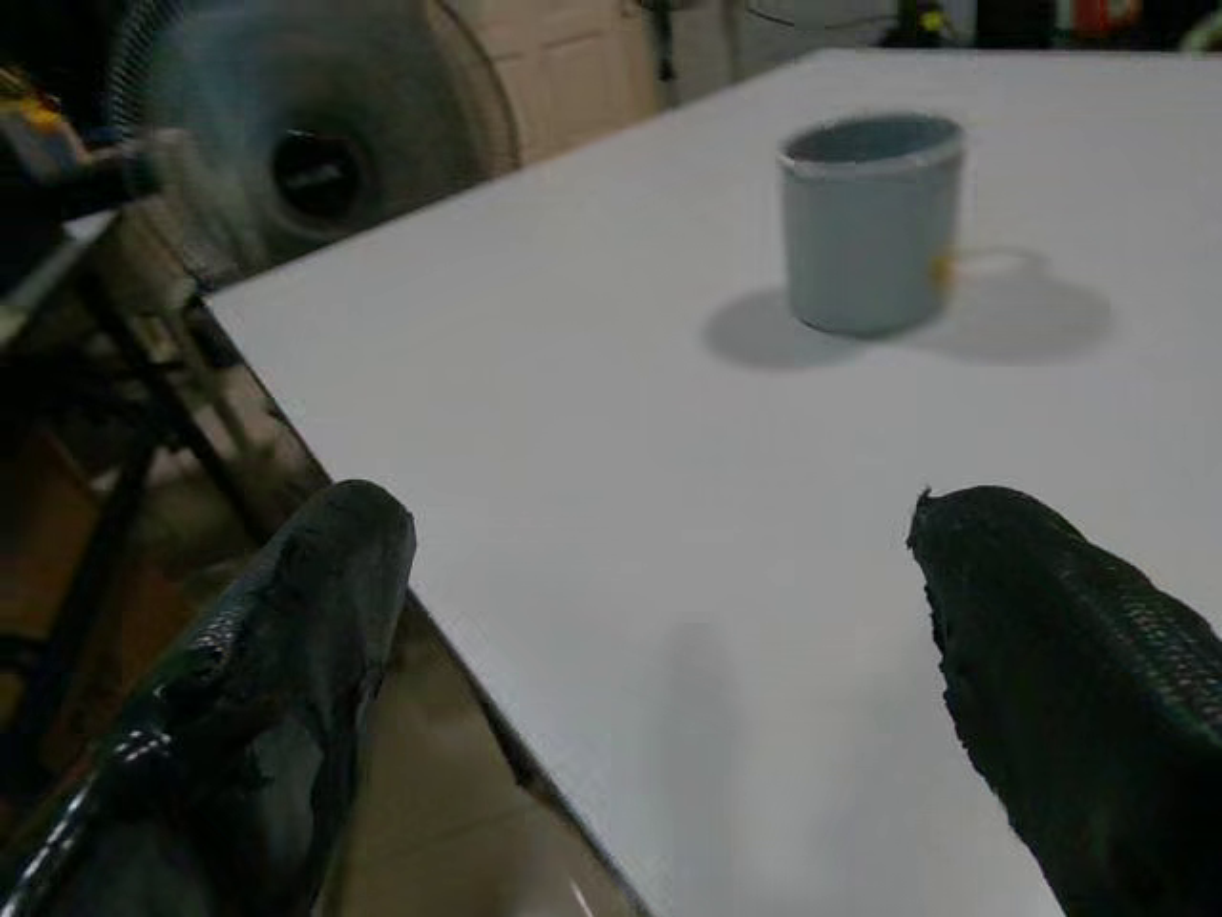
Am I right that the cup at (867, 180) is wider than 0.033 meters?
Yep.
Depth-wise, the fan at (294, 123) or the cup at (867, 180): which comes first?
Should be the cup.
